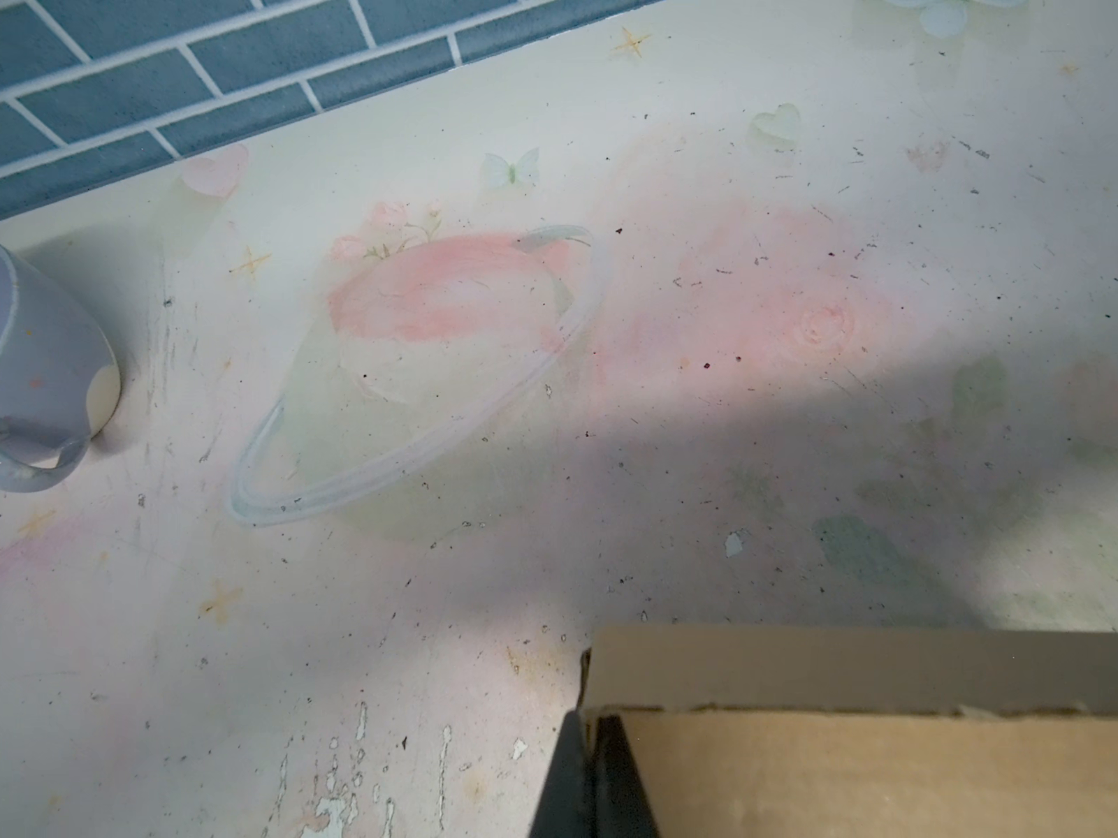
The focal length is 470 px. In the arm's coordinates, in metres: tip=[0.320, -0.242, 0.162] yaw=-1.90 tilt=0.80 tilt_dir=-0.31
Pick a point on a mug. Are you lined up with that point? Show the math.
Mug: at (40, 347)
Spot straight below the gripper: (591, 670)
Offset right in the picture ≈ -0.289 m
Offset up in the picture ≈ 0.155 m
Picture right, in the arm's axes = (cos(yaw), sin(yaw)) = (cos(-1.90), sin(-1.90)) = (-0.323, -0.946)
Picture up, in the arm's axes = (-sin(yaw), cos(yaw)) = (0.946, -0.323)
Move = offset right × picture right + offset up × picture up = -0.289 × (-0.323, -0.946) + 0.155 × (0.946, -0.323) = (0.240, 0.223) m
Goal = tip + move = (0.320, -0.242) + (0.240, 0.223) = (0.560, -0.019) m
Distance to move = √(0.240² + 0.223²) = 0.328 m
Lined up (within 0.02 m)? 0.328 ≥ 0.02, so no
